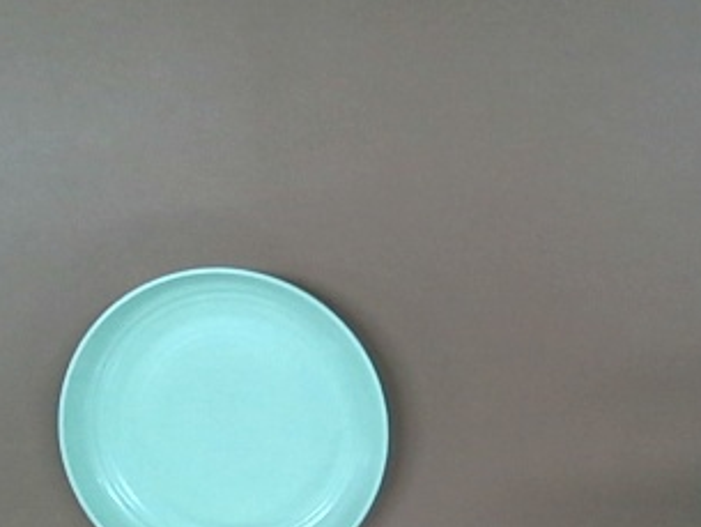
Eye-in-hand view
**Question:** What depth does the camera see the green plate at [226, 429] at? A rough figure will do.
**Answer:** 55 cm

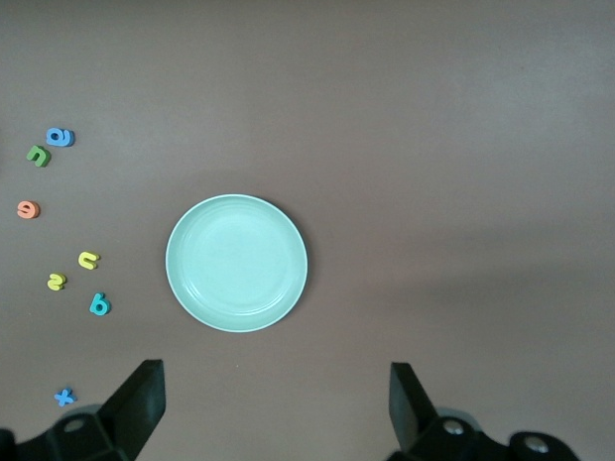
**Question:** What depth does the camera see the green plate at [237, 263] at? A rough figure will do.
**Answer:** 56 cm

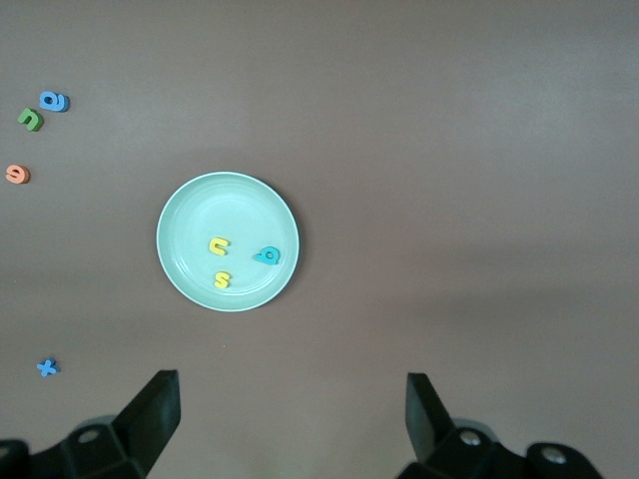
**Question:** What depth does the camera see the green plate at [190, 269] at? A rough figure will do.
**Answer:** 56 cm

